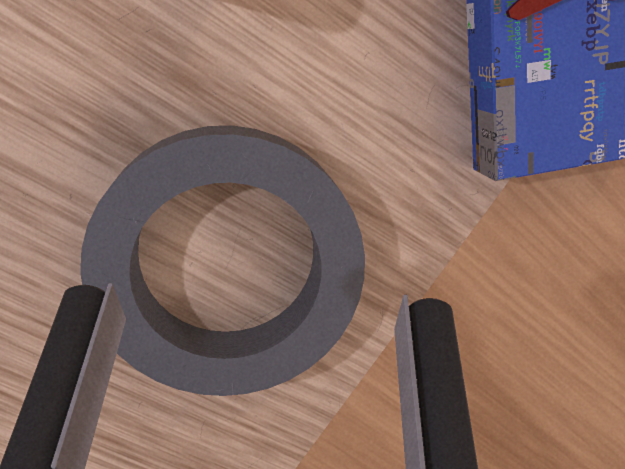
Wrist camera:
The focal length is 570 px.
Has the box at pixel (548, 84) got more than 55 cm of space between it and the camera? Return JSON. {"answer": false}
Measure the spot at (142, 159) to the box at pixel (548, 84), straight line. Give it in centimeters. Return JSON. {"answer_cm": 15.7}
Does the camera see the spot at (593, 319) from a shorter distance than the spot at (37, 69)? Return JSON. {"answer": false}
between the spot at (164, 197) and the spot at (185, 420) which is further from camera
Return JSON. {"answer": "spot at (185, 420)"}
Is the spot at (141, 412) nearer to the camera than the spot at (142, 159), or the other way round? Return JSON. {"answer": "spot at (142, 159)"}
The spot at (37, 69) and the spot at (141, 412): distance? Give it in centimeters. Return JSON. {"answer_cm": 15.8}
depth from camera for the spot at (358, 116)
Give it in centimeters. Return JSON. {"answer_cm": 24.1}
